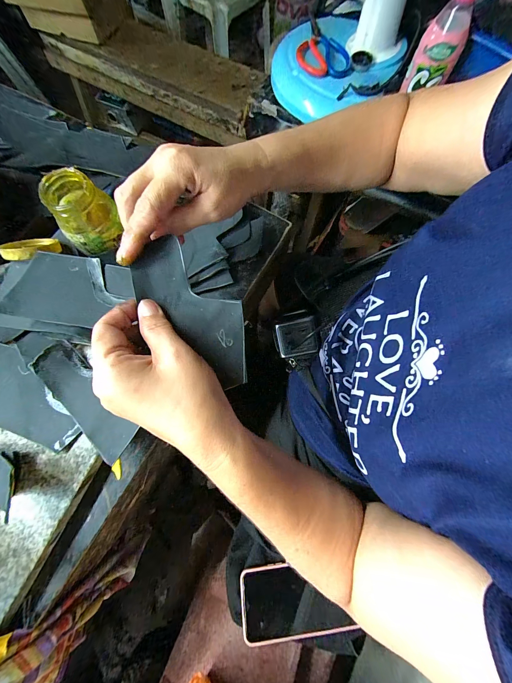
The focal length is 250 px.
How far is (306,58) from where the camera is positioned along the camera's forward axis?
0.48 meters

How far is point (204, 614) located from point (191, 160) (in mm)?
609

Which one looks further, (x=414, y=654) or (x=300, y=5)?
(x=300, y=5)

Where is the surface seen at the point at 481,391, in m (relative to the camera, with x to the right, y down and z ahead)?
(0.128, 0.029, 0.143)

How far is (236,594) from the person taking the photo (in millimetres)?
370

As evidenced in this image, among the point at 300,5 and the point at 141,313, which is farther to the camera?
the point at 300,5

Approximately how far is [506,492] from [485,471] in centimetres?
1.1

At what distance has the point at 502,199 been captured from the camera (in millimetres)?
171

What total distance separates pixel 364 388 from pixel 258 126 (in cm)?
62.1

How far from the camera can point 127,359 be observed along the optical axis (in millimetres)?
157

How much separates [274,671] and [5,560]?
0.41 metres

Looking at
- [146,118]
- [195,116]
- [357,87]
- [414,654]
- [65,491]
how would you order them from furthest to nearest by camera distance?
[146,118] → [195,116] → [357,87] → [65,491] → [414,654]

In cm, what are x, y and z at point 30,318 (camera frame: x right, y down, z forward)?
(-23.2, -2.4, 26.0)

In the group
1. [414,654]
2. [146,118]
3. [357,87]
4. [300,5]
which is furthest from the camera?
[300,5]

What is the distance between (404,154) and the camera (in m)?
0.26

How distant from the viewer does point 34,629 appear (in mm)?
240

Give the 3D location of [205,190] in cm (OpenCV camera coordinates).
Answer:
(-4.0, -11.9, 19.8)

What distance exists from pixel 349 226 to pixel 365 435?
2.707 feet

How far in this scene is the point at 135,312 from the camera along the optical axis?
18.9 cm

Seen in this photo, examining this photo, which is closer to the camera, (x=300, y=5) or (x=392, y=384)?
(x=392, y=384)

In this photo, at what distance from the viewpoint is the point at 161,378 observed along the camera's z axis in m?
0.15

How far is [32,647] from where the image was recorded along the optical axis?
0.23 metres

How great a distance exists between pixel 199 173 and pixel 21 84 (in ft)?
6.12
